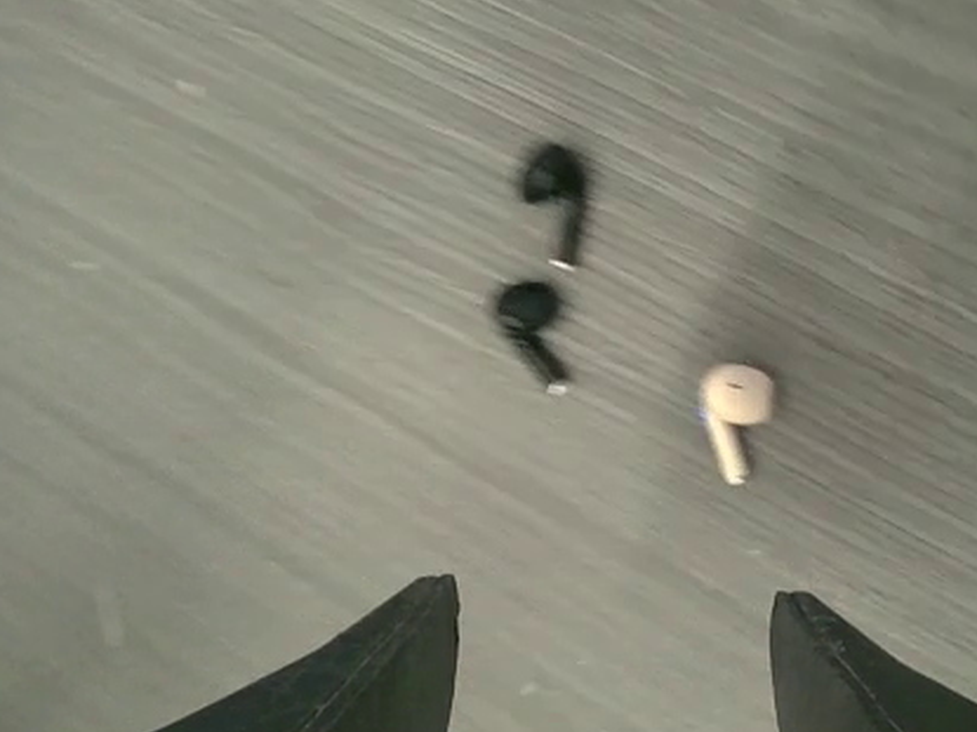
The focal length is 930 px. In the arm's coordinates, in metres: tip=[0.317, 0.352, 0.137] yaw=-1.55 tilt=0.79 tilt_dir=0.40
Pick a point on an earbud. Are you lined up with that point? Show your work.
Earbud: pixel (735, 389)
Going straight down, the gripper lands at: (754, 510)
Offset right in the picture ~ -0.003 m
Offset up in the picture ~ 0.033 m
Picture right, in the arm's axes = (cos(yaw), sin(yaw)) = (cos(-1.55), sin(-1.55)) = (0.021, -1.000)
Picture up, in the arm's axes = (-sin(yaw), cos(yaw)) = (1.000, 0.021)
Move = offset right * picture right + offset up * picture up = -0.003 * (0.021, -1.000) + 0.033 * (1.000, 0.021) = (0.033, 0.004) m
New position = tip + move = (0.317, 0.352) + (0.033, 0.004) = (0.350, 0.356) m
Length of the move = sqrt(0.033**2 + 0.004**2) = 0.033 m
Lined up (within 0.02 m)? 0.033 >= 0.02, so no
